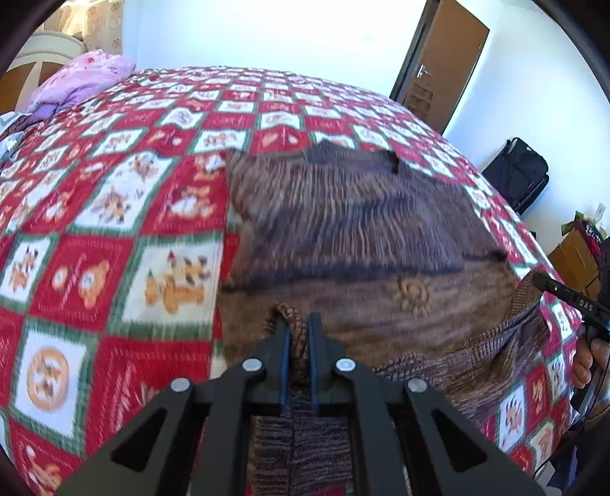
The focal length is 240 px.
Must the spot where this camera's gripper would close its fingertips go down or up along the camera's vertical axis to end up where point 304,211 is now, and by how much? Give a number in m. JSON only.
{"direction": "up", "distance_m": 0.077}

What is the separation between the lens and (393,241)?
0.690 ft

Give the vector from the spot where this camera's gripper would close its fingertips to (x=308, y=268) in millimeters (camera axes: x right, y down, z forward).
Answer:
(8, -29, 39)

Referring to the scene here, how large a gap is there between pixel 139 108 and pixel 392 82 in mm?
2329

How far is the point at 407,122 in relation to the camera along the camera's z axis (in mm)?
651

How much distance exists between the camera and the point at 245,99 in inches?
17.94

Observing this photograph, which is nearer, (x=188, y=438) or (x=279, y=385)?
(x=188, y=438)

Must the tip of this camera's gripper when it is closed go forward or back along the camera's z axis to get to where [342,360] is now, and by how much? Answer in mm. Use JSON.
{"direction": "back", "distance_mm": 55}

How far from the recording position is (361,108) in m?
0.616

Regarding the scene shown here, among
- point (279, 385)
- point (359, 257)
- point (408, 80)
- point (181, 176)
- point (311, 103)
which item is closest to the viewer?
point (279, 385)

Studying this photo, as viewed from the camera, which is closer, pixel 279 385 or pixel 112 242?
pixel 279 385

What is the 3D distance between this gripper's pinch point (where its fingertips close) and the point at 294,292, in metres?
0.036

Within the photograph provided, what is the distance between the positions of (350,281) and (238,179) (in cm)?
14.0

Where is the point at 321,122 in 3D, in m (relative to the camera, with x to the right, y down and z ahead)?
(0.046, -0.269, 0.397)

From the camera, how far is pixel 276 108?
0.421 metres

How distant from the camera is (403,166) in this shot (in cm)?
32.6

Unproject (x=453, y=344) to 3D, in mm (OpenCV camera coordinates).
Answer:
(135, 73, 159)

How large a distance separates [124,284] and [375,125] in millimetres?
606

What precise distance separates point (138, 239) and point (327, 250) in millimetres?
165

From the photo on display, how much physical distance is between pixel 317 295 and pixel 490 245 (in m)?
0.306

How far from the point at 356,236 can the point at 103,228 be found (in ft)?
0.796

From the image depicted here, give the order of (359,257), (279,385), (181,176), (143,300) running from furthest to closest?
(181,176), (359,257), (143,300), (279,385)

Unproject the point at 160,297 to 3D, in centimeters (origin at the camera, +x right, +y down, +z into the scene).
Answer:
(-10.0, 2.7, 14.7)

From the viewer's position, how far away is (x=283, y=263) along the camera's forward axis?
16.6 cm

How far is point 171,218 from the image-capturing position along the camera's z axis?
0.639 ft

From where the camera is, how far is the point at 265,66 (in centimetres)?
148.0
